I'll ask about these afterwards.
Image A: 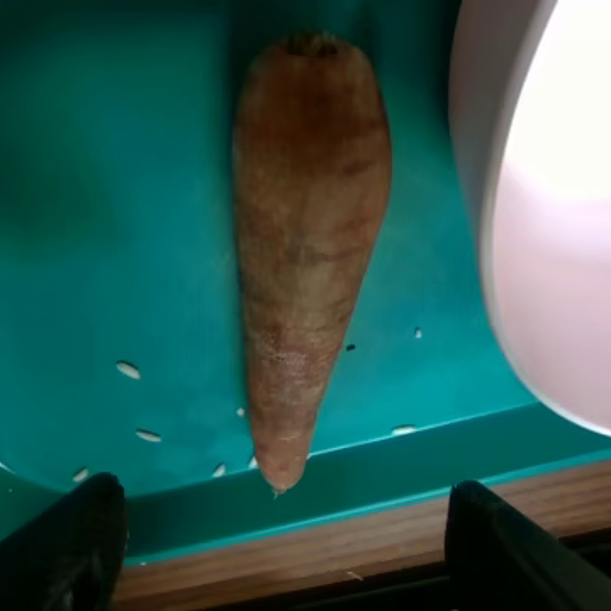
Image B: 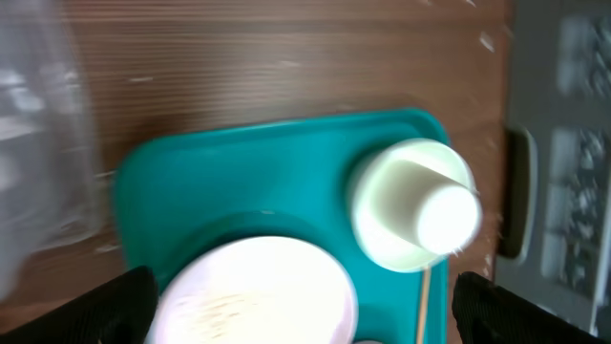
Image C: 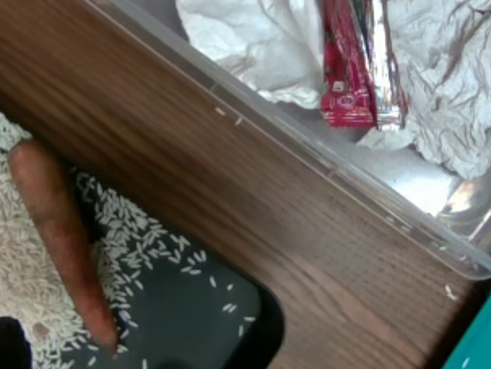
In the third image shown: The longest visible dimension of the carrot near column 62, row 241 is 11.9 centimeters.
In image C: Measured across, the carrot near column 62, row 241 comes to 2.2 centimeters.
